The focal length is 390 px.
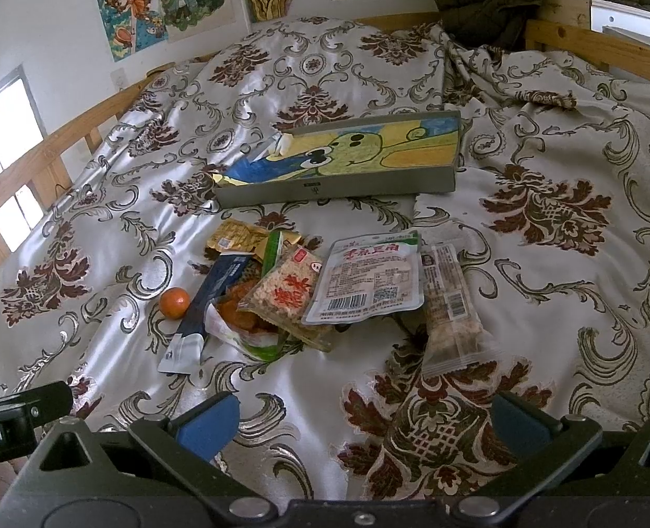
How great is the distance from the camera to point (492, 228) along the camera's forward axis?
1.353 feet

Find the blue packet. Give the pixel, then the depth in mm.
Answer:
(203, 306), 379 mm

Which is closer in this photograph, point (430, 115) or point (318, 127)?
point (430, 115)

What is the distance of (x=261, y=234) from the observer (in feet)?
1.62

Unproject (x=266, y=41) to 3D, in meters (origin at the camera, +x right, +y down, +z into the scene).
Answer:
(-0.174, -0.612, 0.940)

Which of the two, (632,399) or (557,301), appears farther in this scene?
(557,301)

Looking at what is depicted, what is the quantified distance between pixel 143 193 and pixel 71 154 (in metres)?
0.44

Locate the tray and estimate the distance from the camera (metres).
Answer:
(339, 189), 0.513 metres

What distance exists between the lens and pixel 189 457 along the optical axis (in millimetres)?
70

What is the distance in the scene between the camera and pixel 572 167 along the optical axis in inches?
16.69

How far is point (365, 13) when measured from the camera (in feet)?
3.90

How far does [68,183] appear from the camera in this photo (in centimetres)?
75.7

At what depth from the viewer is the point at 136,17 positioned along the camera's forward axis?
3.764 ft

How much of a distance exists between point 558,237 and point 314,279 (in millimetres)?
267

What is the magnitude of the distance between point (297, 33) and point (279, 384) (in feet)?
3.16

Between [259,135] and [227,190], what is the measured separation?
28.4cm

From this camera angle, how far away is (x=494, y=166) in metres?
0.51

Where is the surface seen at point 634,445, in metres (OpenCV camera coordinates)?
(0.068, 0.039, 0.059)
